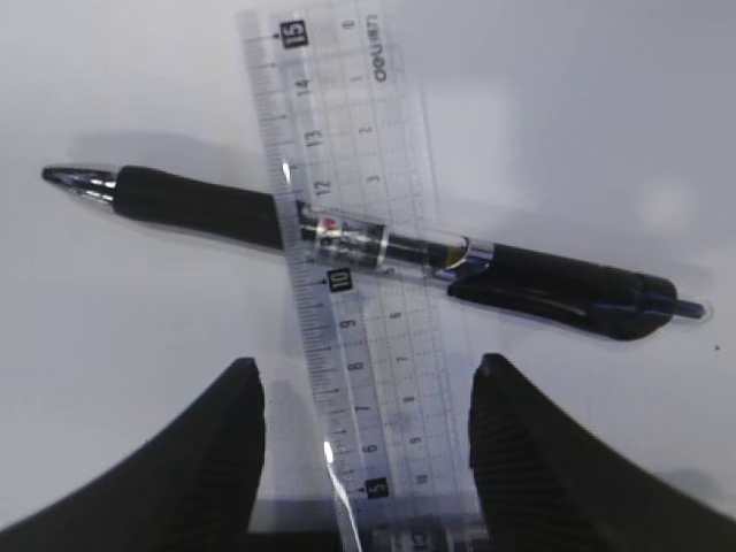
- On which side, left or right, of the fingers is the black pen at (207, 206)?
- Left.
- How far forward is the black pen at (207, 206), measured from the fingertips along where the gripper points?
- About 1.4 centimeters.
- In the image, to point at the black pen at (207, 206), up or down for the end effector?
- Up.
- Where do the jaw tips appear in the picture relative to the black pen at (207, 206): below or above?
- Below.
